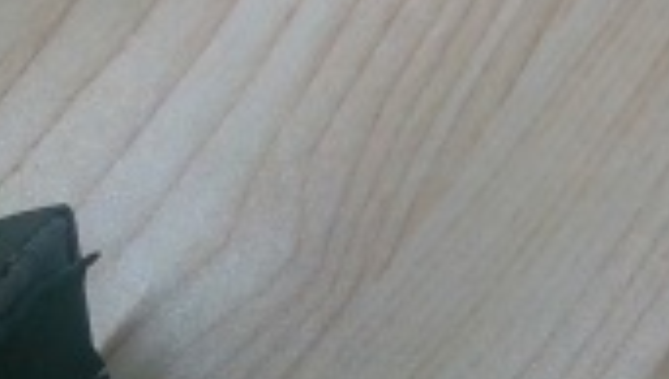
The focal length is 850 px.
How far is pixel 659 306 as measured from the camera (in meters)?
0.10

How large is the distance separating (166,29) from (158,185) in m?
0.03

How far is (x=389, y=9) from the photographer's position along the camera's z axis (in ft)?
0.42

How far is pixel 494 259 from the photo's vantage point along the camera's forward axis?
10.6 centimetres

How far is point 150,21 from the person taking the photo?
127mm

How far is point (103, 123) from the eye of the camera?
4.67 inches

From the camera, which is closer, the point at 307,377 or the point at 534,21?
the point at 307,377

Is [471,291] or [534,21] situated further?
[534,21]

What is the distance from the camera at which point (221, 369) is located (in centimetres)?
10.1

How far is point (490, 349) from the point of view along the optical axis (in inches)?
3.96

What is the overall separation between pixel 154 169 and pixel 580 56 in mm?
62

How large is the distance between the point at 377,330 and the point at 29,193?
0.05m

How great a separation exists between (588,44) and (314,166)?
0.04m

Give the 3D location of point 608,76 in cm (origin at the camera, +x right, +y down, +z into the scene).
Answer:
(3.9, -1.6, 12.0)

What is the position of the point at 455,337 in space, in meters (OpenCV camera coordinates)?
(0.015, 0.018, 0.102)

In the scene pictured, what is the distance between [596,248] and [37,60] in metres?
0.08

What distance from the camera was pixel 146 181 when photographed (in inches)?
4.48

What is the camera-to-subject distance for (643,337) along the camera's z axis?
10.1 centimetres

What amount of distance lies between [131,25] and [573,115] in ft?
0.21

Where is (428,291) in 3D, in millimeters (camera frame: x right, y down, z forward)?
(12, 13, 105)
